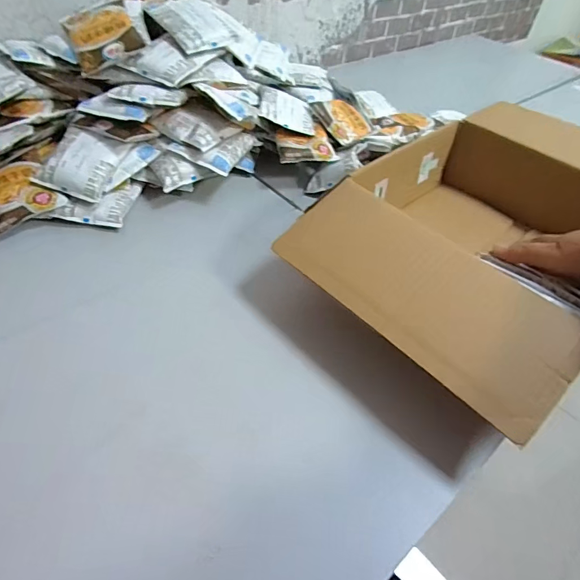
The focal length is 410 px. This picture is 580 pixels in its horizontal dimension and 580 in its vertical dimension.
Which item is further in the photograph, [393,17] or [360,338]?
[393,17]

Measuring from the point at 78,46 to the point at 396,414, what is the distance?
0.628 meters

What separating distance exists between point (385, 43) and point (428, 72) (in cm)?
16.9

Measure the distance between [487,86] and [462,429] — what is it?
1117mm

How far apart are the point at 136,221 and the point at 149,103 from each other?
0.526 ft

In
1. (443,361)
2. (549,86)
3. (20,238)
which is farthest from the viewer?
(549,86)

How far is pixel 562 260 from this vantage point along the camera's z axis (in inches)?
15.67

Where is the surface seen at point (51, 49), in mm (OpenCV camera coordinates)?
(-342, -344, 573)

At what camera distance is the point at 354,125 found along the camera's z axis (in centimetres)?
70.8

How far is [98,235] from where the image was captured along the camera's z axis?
1.818 ft

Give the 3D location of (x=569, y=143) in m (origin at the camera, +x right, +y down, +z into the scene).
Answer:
(0.407, -0.213, 0.593)

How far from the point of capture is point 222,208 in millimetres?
611

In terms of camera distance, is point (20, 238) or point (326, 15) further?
point (326, 15)

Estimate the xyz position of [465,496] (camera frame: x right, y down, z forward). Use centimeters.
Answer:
(22.8, 26.8, 53.5)

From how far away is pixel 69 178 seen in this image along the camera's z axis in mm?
551

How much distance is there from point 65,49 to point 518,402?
0.704 m

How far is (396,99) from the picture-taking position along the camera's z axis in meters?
1.174

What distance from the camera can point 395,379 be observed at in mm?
453

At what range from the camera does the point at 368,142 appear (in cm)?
62.5

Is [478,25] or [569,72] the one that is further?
[478,25]

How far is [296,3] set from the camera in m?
0.890

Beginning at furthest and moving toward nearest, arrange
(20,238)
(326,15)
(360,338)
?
(326,15), (20,238), (360,338)

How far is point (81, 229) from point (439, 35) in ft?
4.129
